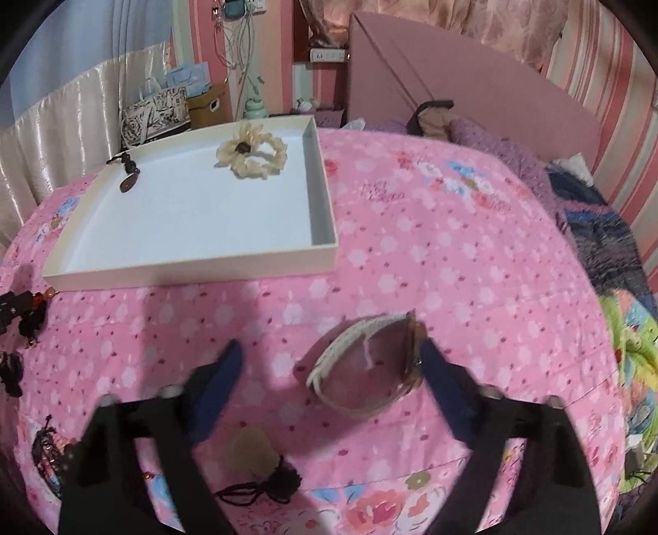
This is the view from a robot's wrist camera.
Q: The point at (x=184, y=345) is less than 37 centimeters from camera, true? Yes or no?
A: yes
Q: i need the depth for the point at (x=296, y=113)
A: 100.7 centimeters
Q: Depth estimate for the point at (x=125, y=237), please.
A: 21.3 centimeters
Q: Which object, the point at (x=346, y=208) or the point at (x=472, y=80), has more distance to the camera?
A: the point at (x=472, y=80)
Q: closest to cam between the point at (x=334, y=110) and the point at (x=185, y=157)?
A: the point at (x=185, y=157)
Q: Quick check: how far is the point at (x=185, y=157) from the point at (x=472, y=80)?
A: 121.5 centimeters
